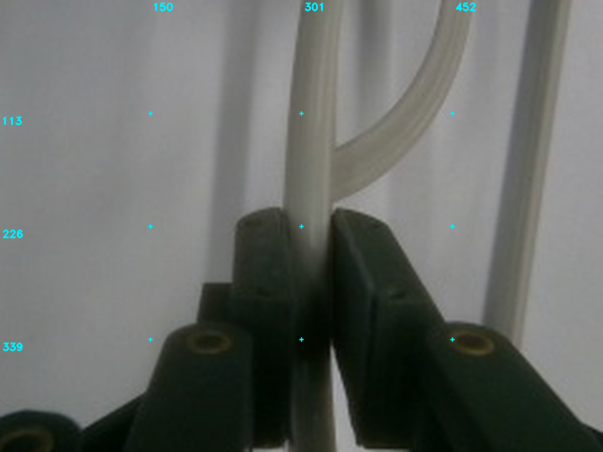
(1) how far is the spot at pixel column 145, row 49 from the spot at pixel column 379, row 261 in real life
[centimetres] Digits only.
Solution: 12.6
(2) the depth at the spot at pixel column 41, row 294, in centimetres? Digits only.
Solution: 16.0
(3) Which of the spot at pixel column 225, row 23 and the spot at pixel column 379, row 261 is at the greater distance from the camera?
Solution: spot at pixel column 225, row 23
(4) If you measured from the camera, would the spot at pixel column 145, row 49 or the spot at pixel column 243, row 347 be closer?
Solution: spot at pixel column 243, row 347
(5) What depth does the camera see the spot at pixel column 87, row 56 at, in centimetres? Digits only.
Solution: 17.3
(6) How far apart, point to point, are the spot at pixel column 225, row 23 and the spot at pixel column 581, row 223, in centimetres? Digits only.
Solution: 12.8
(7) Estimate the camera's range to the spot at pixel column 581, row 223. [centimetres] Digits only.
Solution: 17.4
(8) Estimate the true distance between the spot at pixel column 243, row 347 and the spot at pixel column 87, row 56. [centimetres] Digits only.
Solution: 14.1
